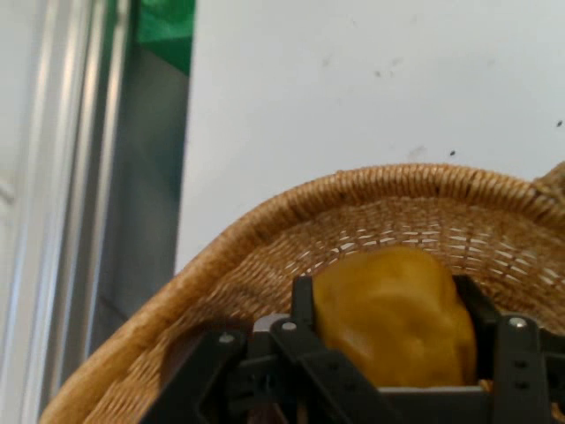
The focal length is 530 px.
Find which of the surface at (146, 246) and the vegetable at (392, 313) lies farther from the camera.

I think the surface at (146, 246).

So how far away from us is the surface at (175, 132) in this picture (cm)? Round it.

The camera is 67 cm from the surface at (175, 132).

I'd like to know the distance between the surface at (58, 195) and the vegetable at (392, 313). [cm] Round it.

About 39 cm.

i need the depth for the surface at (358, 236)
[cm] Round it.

Around 27 cm.

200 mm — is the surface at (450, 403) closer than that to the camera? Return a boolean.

True

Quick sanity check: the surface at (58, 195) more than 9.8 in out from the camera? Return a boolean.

True

